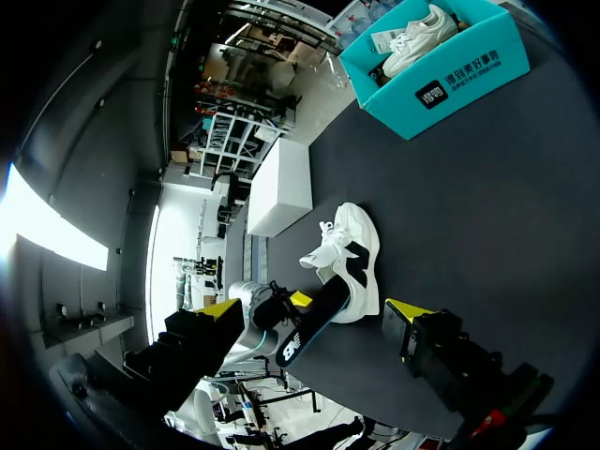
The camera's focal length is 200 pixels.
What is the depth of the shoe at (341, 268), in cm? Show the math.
Real size ≈ 15.0 cm
Edge pixels: (321, 280), (379, 248)
Size in the image = √((379 - 321)² + (280 - 248)²) = 66 px
Depth = focal length · real size / size in the image = 200 · 15.0 / 66 = 45.5 cm
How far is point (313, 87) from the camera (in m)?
2.775
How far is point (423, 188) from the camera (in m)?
0.354
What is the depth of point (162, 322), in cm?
311.6
